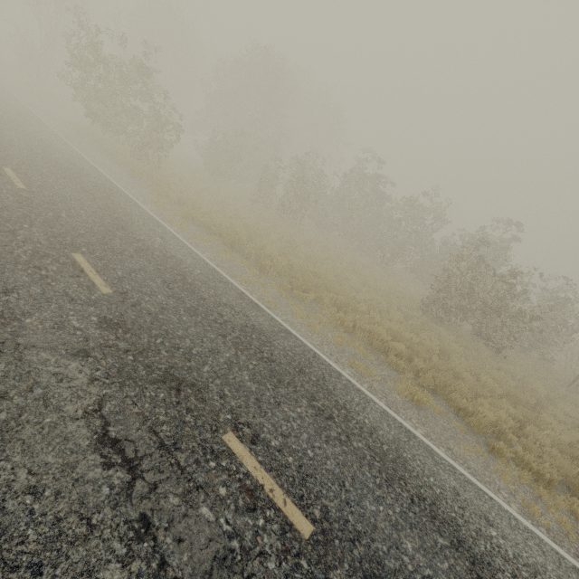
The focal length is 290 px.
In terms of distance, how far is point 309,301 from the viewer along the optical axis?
1041 centimetres

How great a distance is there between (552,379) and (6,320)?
21.0 metres

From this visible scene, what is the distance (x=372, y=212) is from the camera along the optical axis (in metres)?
25.0

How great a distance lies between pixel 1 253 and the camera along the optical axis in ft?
16.6

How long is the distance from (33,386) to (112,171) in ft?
44.8

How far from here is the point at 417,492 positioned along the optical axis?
455cm

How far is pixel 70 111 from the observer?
24406 mm

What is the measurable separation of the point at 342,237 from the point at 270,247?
14121 mm

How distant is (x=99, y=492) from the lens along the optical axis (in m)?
2.79

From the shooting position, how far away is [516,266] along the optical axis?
47.5 ft

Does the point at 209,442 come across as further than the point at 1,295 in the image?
No

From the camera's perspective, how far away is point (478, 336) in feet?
50.4

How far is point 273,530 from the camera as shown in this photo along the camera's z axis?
10.3ft

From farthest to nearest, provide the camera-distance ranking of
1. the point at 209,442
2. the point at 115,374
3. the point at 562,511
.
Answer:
the point at 562,511 → the point at 115,374 → the point at 209,442

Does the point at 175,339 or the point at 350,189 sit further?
the point at 350,189

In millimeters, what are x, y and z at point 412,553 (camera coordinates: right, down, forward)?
(1546, 3302, 3625)

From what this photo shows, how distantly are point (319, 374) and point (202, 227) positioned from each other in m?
8.81

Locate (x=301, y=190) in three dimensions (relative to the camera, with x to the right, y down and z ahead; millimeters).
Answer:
(932, -7560, 22094)

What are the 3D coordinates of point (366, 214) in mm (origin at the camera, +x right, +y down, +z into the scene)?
(6421, -6196, 24031)

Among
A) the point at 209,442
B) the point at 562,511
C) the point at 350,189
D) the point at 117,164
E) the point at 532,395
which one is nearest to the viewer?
the point at 209,442

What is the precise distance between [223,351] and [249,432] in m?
1.72

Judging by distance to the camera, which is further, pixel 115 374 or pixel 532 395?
pixel 532 395
